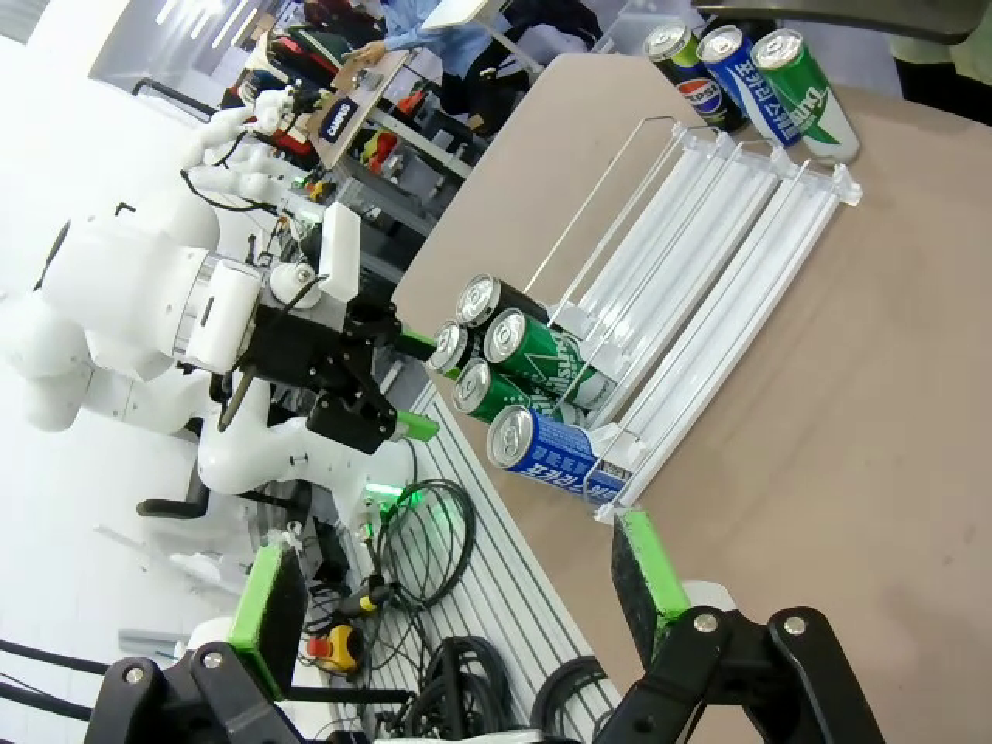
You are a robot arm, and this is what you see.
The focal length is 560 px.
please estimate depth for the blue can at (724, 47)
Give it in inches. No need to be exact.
16

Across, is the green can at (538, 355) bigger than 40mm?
Yes

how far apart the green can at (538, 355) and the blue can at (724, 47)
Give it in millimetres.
336

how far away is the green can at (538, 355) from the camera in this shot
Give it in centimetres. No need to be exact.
48

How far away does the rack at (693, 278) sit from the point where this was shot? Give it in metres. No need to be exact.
0.52

